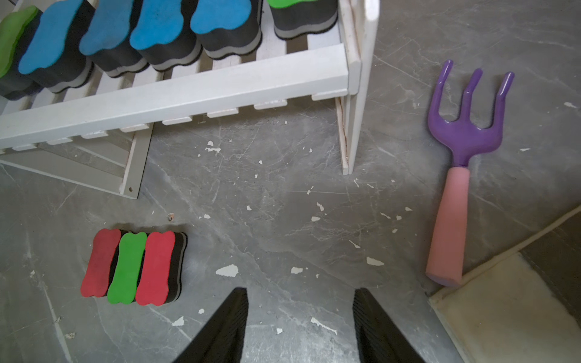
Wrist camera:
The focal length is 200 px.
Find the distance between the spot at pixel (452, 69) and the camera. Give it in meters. 0.249 m
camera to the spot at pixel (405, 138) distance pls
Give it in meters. 0.234 m
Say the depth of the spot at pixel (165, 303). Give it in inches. 9.0 in
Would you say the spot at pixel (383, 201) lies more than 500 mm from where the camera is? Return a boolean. False
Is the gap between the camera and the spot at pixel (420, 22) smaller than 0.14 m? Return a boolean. False
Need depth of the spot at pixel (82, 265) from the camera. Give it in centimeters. 26.3 cm
